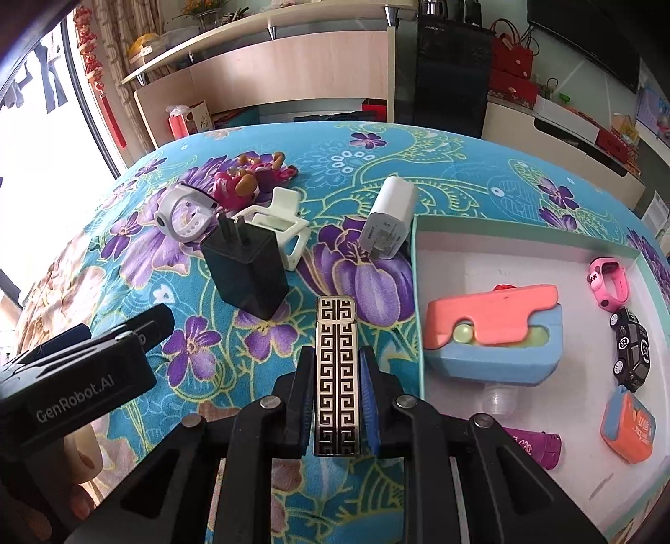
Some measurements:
Q1. In a 1x2 grid whose cells are indexed by decreasing x, which cell contains the white watch, column 1 or column 0?
a: column 0 b: column 1
A1. b

Q2. If x runs from the photo's left edge rightward, is the white watch's x minus the lighter's x negative?
a: no b: yes
A2. b

Q3. With the camera turned upside down around its lens axis, which side of the black charger near (x=247, y=268) would the white charger near (x=387, y=221) be on, left or right?
a: right b: left
A3. b

Q4. If fog creeps into the image from the bottom edge, which of the white watch or the lighter is swallowed first?
a: the white watch b: the lighter
A4. b

